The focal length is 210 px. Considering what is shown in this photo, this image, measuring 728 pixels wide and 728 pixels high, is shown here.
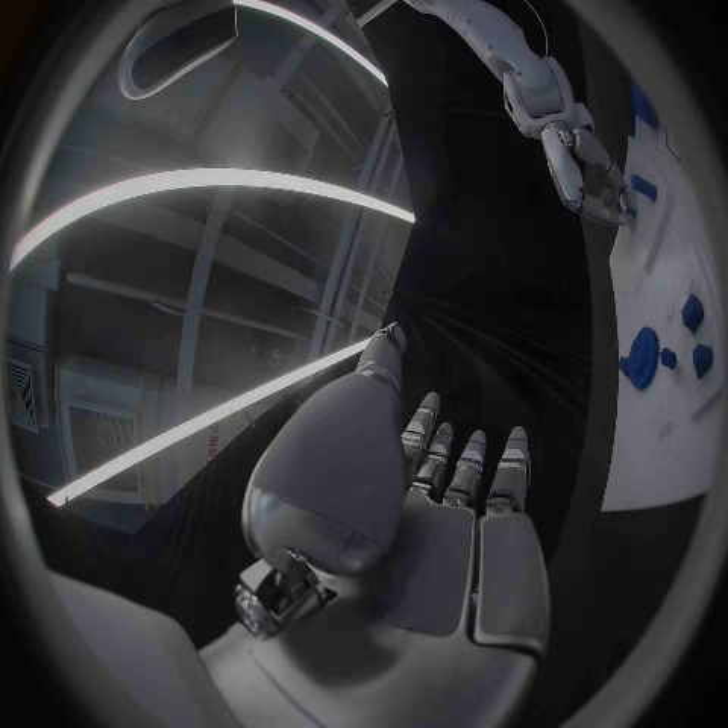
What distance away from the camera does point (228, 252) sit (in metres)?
1.763

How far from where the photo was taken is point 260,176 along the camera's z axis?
41.24 inches

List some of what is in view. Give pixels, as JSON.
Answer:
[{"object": "board", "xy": [668, 395]}]
